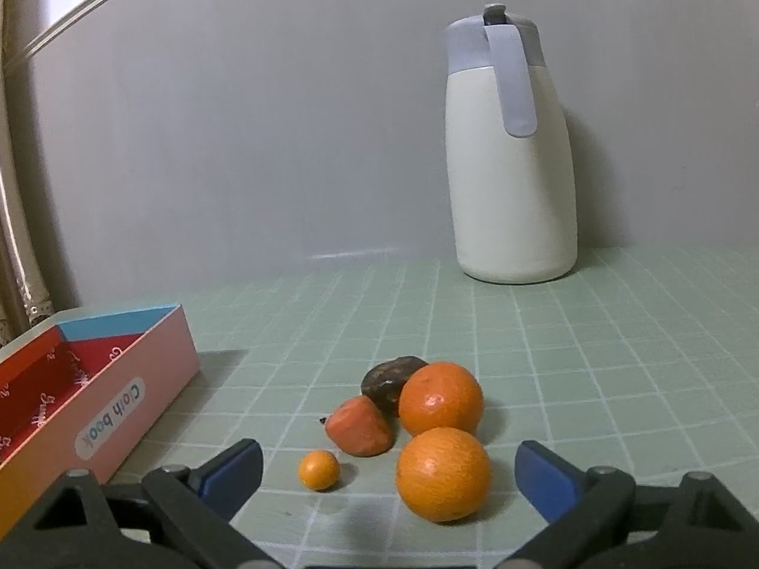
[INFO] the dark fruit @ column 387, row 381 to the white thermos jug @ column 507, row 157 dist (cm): 24.6
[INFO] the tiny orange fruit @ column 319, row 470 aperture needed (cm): 2.0
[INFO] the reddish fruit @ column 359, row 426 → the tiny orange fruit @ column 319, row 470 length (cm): 3.4
